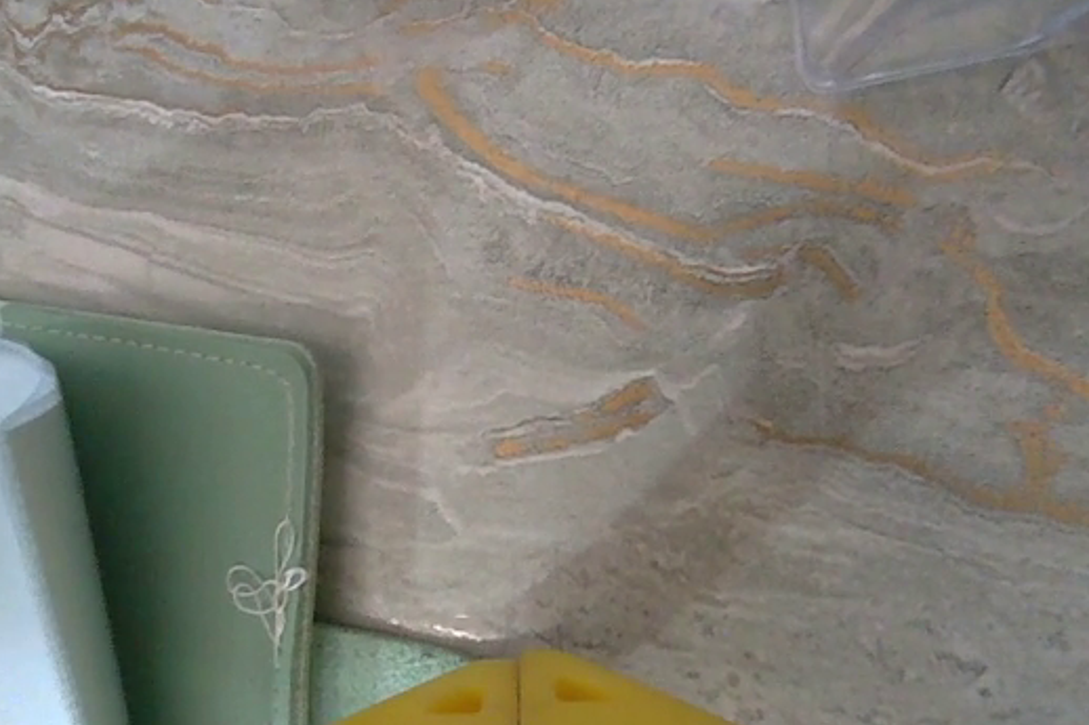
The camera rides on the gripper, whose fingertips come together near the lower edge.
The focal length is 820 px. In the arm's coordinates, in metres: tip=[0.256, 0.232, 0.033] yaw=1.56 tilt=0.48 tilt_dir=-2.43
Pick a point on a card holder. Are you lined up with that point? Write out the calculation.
Card holder: pixel (169, 511)
Going straight down, the gripper lands at: (561, 633)
Offset right in the picture ≈ -0.059 m
Offset up in the picture ≈ 0.014 m
Picture right, in the arm's axes = (cos(yaw), sin(yaw)) = (cos(1.56), sin(1.56)) = (0.011, 1.000)
Picture up, in the arm's axes = (-sin(yaw), cos(yaw)) = (-1.000, 0.011)
Move = offset right · picture right + offset up · picture up = -0.059 · (0.011, 1.000) + 0.014 · (-1.000, 0.011) = (-0.015, -0.059) m
New position = tip + move = (0.256, 0.232) + (-0.015, -0.059) = (0.241, 0.173) m
Distance to move = √((-0.015)² + (-0.059)²) = 0.061 m
Lined up (within 0.02 m)? 0.061 ≥ 0.02, so no
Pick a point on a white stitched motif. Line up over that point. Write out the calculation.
White stitched motif: pixel (270, 585)
Going straight down, the gripper lands at: (561, 633)
Offset right in the picture ≈ -0.042 m
Offset up in the picture ≈ 0.005 m
Picture right, in the arm's axes = (cos(yaw), sin(yaw)) = (cos(1.56), sin(1.56)) = (0.011, 1.000)
Picture up, in the arm's axes = (-sin(yaw), cos(yaw)) = (-1.000, 0.011)
Move = offset right · picture right + offset up · picture up = -0.042 · (0.011, 1.000) + 0.005 · (-1.000, 0.011) = (-0.005, -0.042) m
New position = tip + move = (0.256, 0.232) + (-0.005, -0.042) = (0.251, 0.190) m
Distance to move = √((-0.005)² + (-0.042)²) = 0.042 m
Lined up already (within 0.02 m)? 0.042 ≥ 0.02, so no
